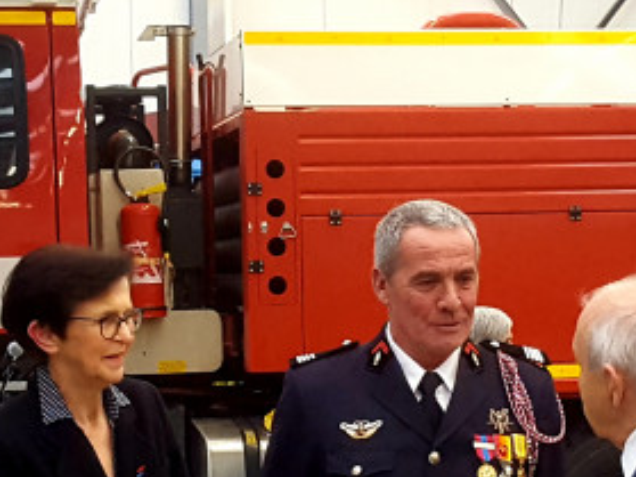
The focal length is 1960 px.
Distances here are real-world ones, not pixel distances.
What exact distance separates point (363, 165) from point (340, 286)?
51 cm

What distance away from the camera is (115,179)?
851 cm

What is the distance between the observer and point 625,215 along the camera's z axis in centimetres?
822

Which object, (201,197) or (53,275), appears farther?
(201,197)

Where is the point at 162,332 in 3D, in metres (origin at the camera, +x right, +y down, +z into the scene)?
(-0.65, 0.40, 8.29)

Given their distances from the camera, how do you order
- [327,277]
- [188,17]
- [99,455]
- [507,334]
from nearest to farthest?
1. [99,455]
2. [507,334]
3. [327,277]
4. [188,17]

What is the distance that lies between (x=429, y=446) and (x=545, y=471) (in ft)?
1.00

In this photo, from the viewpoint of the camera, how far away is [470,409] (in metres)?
3.79

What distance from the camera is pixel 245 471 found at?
8.08m

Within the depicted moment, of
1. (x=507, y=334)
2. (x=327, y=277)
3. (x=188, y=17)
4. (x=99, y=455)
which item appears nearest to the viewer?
(x=99, y=455)

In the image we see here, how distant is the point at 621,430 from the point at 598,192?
5288 mm

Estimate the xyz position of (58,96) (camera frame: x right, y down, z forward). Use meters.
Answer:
(-1.07, -0.58, 8.15)

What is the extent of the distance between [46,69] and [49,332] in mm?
4619

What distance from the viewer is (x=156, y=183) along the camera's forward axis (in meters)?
8.54

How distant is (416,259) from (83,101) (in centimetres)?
466

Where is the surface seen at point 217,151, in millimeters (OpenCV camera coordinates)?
(-437, -377, 8618)

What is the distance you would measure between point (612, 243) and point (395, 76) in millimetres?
1148

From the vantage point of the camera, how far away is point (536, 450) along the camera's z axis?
3.87 metres

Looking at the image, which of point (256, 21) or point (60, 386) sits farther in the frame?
point (256, 21)

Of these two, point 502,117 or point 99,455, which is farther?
point 502,117

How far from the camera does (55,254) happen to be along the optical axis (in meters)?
3.75

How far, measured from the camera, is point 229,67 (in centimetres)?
841

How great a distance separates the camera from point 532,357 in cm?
415
